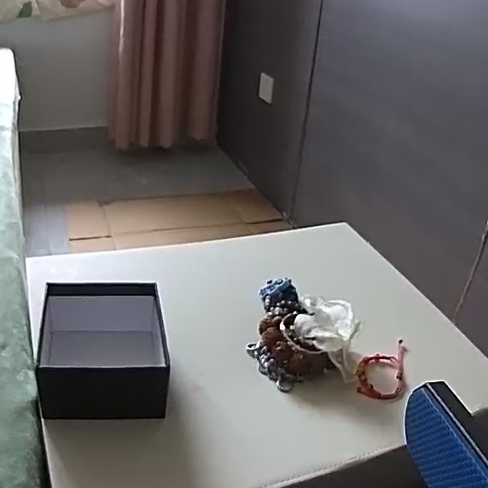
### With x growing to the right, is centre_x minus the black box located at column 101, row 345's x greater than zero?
yes

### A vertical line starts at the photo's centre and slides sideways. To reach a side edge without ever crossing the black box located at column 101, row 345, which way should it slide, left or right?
right

